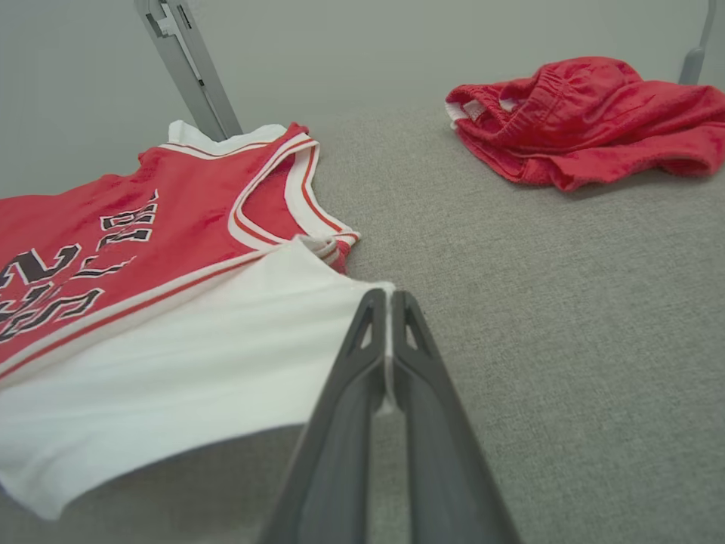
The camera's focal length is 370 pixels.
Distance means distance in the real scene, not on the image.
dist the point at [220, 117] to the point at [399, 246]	24.8 in
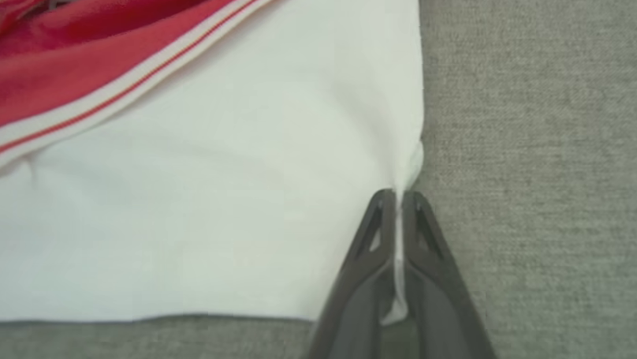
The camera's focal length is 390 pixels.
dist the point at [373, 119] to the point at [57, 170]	3.7 in
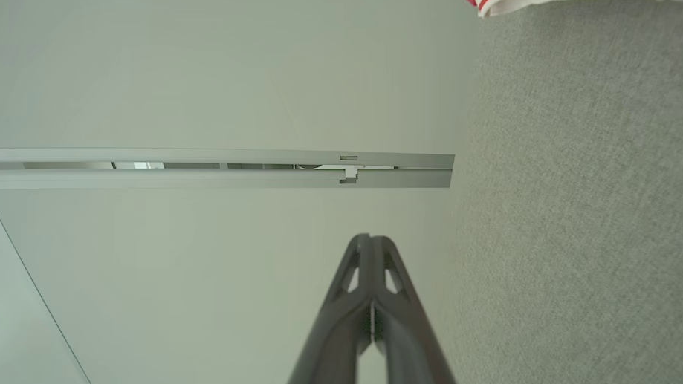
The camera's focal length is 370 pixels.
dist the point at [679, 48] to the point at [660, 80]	0.5 in
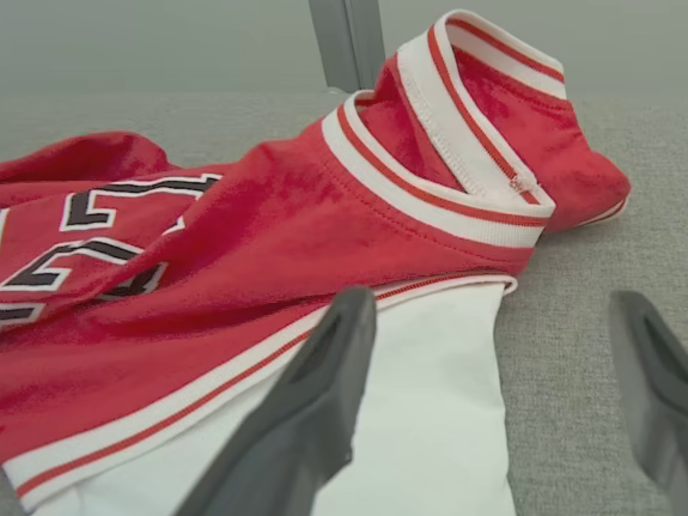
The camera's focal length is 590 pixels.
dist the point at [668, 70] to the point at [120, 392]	24.3 in
